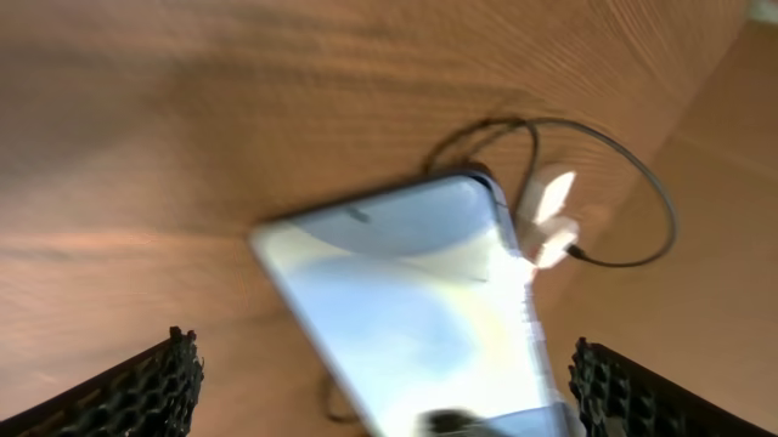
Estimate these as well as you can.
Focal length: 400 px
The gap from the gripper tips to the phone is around 1.1 in.
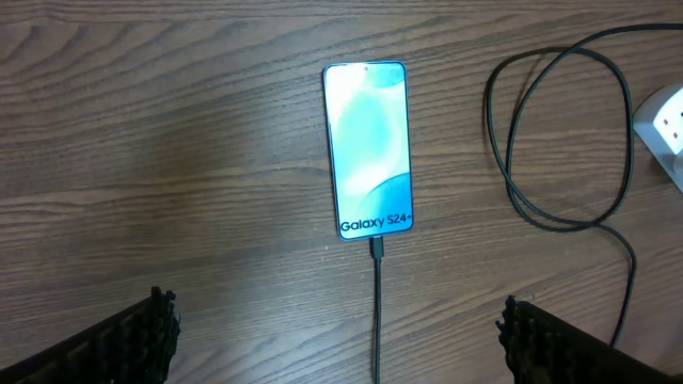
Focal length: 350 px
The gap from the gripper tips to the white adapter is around 17.6 in.
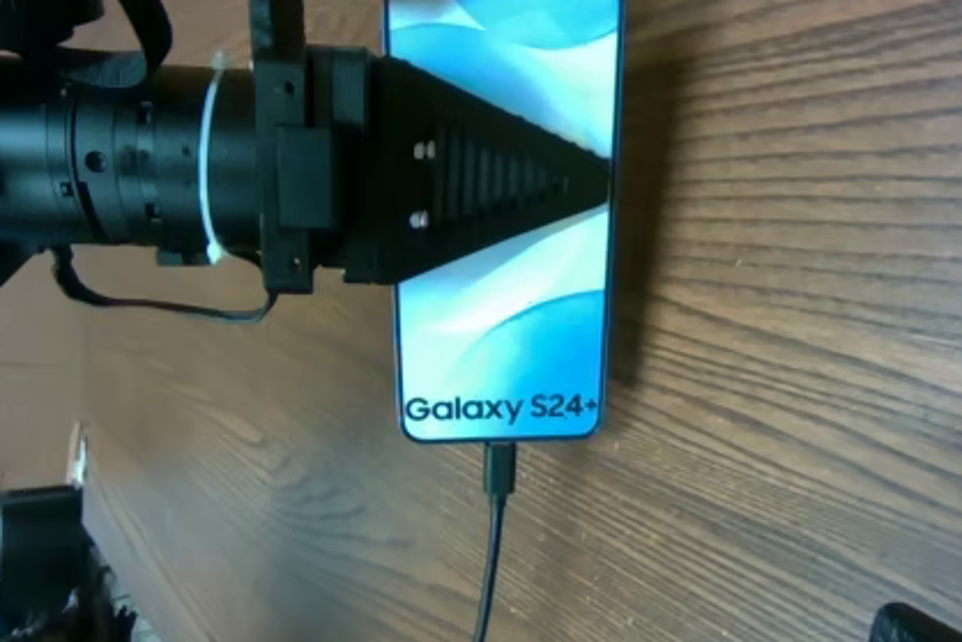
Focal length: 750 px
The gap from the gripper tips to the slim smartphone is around 7.4 in.
